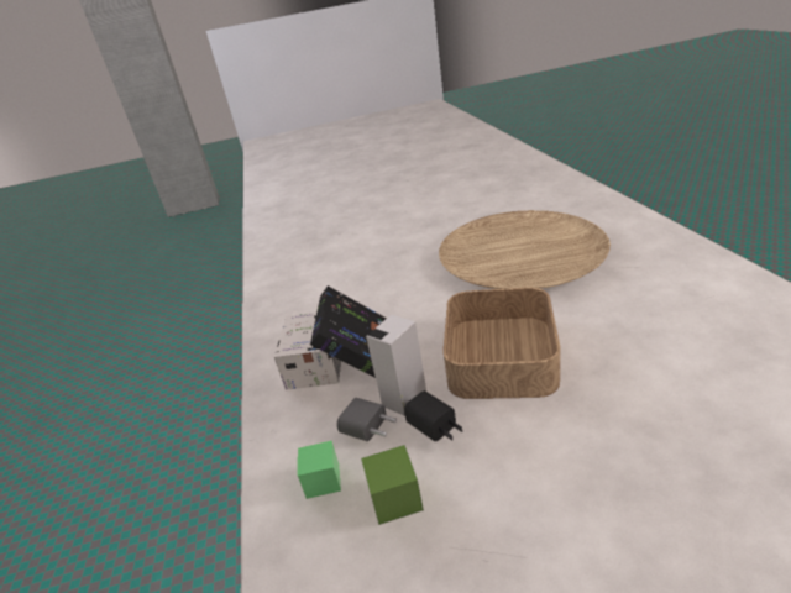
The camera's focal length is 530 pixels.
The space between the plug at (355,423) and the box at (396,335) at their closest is 0.8 cm.
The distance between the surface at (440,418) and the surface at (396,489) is 8.9 cm.
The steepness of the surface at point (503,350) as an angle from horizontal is 0 deg.
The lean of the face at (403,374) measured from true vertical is 1 deg.
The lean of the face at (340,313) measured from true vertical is 47 deg.
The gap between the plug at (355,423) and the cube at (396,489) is 4.2 cm.
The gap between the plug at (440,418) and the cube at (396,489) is 3.7 cm.
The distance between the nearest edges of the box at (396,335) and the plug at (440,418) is 1.0 cm.
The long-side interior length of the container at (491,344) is 12.7 cm.
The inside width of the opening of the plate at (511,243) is 22.8 cm.
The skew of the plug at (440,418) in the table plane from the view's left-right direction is 49 deg.
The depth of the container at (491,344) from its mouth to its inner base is 4.1 cm.
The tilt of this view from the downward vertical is 59 deg.
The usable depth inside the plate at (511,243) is 1.3 cm.
